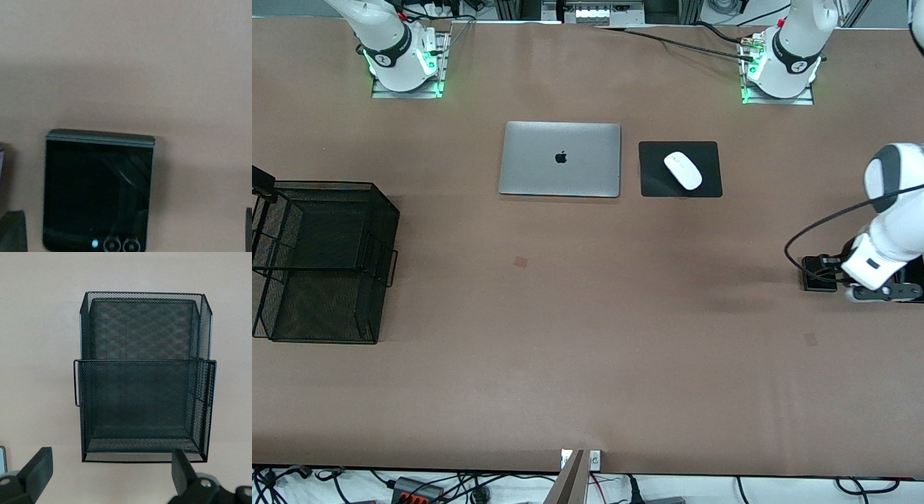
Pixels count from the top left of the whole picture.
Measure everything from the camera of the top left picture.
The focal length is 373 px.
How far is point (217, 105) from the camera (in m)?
0.254
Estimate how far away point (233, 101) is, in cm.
25.3
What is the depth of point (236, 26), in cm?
24.8
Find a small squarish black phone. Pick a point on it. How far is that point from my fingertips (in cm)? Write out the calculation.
Where the fingertips would meet: at (137, 216), depth ≈ 16.4 cm
Small squarish black phone: at (99, 192), depth ≈ 24.4 cm
Forward = object depth − fingertip depth = 24.4 − 16.4 = 8.0 cm
Right of the fingertips ≈ -3.0 cm
Down from the fingertips ≈ 1.4 cm
Straight-line distance = √(forward² + right² + down²) = √(8.0² + (-3.0)² + 1.4²) = 8.7 cm
